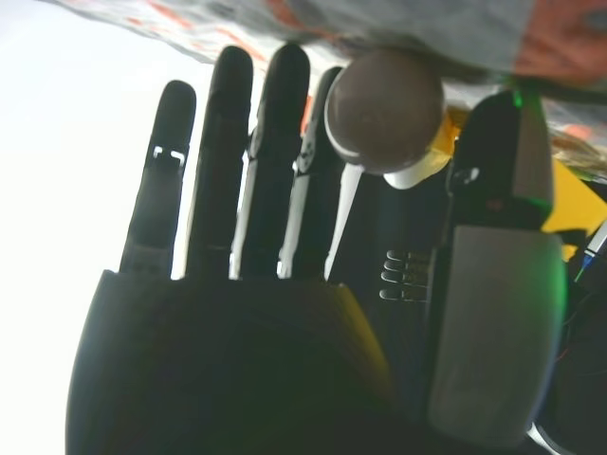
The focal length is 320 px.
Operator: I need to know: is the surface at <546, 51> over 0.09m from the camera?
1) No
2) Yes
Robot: 1
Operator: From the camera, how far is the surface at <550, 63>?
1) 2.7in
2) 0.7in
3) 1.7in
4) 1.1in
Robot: 1
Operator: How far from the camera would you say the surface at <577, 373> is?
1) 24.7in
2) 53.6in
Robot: 1
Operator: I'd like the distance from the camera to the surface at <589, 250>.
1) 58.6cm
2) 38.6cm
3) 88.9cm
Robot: 1
